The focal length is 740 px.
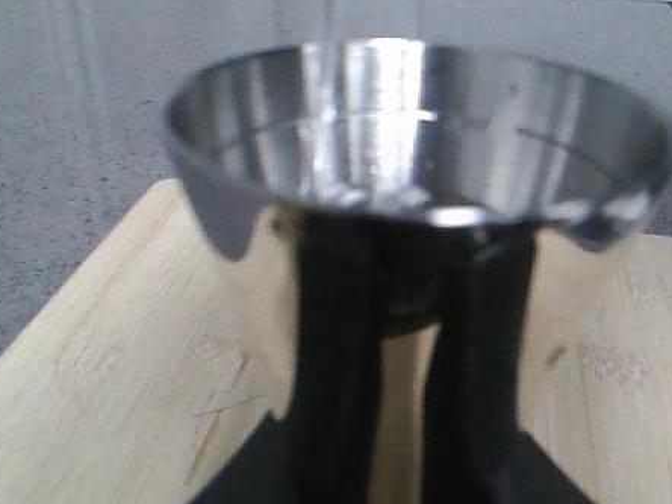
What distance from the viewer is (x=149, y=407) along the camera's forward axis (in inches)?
8.66

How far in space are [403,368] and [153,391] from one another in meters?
0.168

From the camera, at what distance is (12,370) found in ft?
0.759

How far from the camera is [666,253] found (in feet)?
0.942

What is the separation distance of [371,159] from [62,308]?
151 mm

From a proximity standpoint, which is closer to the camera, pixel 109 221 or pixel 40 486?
pixel 40 486

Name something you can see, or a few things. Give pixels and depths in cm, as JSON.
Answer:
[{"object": "jigger", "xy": [416, 162], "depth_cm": 14.6}]

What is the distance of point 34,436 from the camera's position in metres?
0.211

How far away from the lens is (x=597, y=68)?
517 mm

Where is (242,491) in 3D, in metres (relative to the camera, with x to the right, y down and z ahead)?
(-0.009, 0.024, 0.078)

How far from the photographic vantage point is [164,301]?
10.20 inches

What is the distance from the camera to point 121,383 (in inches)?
8.96

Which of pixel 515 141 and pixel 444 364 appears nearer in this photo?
pixel 444 364

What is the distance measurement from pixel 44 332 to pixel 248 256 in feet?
0.555

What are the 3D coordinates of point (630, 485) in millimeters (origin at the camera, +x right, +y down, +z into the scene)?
(78, 62, 198)

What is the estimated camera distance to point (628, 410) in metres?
0.219

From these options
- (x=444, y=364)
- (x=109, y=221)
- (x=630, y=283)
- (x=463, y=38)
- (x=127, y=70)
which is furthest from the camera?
(x=463, y=38)

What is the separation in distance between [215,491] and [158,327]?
0.575 ft
